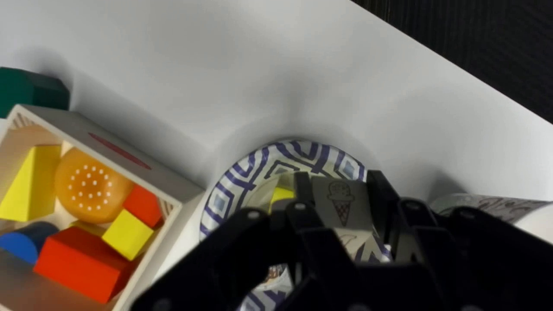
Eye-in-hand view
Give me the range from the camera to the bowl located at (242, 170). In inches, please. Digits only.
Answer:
9.1
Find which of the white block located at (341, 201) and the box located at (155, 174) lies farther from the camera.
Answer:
box
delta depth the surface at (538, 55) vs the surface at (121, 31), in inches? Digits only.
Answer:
31.1
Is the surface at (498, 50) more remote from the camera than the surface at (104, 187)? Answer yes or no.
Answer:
Yes
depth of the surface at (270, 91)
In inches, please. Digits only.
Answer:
10.5
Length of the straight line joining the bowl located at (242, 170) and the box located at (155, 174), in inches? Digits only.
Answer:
2.5
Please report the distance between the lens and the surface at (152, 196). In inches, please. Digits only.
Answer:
9.3
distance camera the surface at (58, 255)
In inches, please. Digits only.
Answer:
9.0
